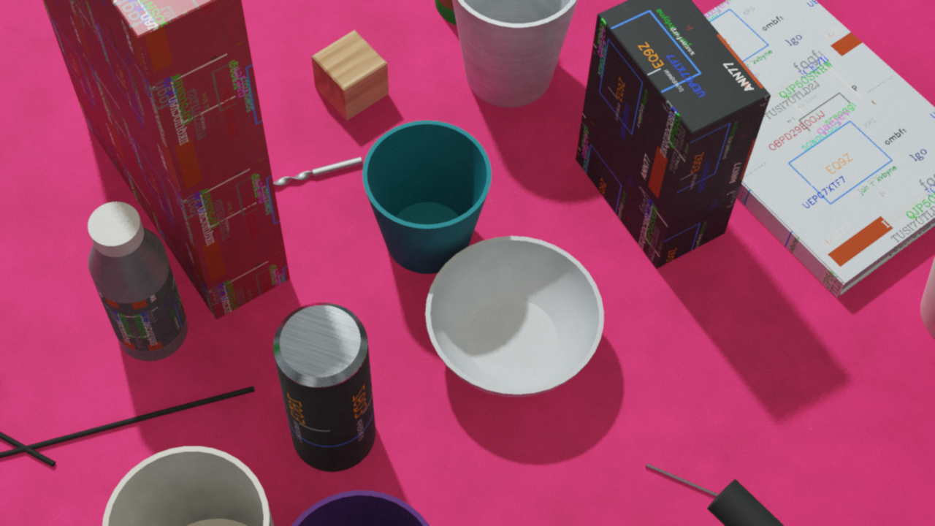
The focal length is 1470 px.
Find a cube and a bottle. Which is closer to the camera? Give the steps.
Cube: at (350, 74), depth: about 102.8 cm
Bottle: at (135, 283), depth: about 87.4 cm
Comparison: 87.4 < 102.8
Closer: bottle
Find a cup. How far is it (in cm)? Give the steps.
Location: (426, 191)
Edges: (407, 123), (456, 253)
Span in pixels = sqrt((456 - 407)^2 + (253 - 123)^2) = 139 px
Physical span: about 9.1 cm
Depth = focal length * physical span / span in pixels = 1470 * 9.1 / 139 = 96.2 cm
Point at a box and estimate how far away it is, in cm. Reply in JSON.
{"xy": [668, 124], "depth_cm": 88.2}
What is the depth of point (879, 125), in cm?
103.8
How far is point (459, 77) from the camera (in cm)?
107.6
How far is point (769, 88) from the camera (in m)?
1.052
